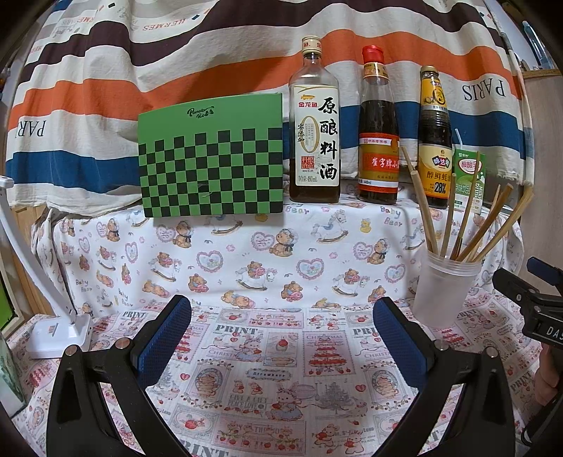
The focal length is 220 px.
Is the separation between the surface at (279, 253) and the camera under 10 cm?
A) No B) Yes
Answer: A) No
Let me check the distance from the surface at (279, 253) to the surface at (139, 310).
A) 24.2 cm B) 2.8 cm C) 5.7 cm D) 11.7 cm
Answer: A) 24.2 cm
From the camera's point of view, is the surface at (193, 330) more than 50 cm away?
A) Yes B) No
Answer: B) No
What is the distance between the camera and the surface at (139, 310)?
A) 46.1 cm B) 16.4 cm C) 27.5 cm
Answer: C) 27.5 cm
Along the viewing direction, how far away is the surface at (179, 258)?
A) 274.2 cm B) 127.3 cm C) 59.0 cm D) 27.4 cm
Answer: D) 27.4 cm
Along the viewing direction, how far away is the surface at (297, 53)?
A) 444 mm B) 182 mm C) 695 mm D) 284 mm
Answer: D) 284 mm
